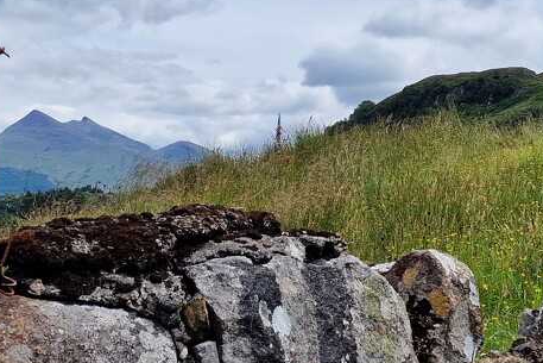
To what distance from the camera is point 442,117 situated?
1670cm

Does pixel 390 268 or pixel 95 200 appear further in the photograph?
pixel 95 200

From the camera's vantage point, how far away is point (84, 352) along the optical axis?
6.96ft

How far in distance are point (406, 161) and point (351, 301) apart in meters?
10.3

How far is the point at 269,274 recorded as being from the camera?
291 centimetres

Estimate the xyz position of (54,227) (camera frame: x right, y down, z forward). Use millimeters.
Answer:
(-801, 170, 2599)

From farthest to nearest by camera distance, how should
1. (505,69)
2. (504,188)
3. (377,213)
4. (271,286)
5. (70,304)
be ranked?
(505,69)
(504,188)
(377,213)
(271,286)
(70,304)

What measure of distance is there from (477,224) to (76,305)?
7907mm

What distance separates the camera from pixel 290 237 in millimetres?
3240

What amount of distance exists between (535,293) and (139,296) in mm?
6157

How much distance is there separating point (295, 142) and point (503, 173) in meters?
4.03

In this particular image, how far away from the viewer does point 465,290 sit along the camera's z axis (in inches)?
146

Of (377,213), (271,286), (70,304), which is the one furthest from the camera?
(377,213)

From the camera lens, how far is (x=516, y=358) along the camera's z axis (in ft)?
15.0

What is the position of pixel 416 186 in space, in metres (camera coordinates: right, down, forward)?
(2.01, 0.09, 10.62)

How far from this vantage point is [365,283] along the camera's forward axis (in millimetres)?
3277

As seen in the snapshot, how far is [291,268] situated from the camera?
303 cm

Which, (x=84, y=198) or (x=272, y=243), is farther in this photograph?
(x=84, y=198)

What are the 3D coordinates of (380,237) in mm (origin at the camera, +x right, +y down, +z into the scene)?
(1284, 682, 8934)

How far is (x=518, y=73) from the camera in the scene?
77.7m

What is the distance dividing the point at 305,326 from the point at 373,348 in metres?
0.42

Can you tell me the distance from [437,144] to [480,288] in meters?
7.41

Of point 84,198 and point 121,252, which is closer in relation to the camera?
point 121,252
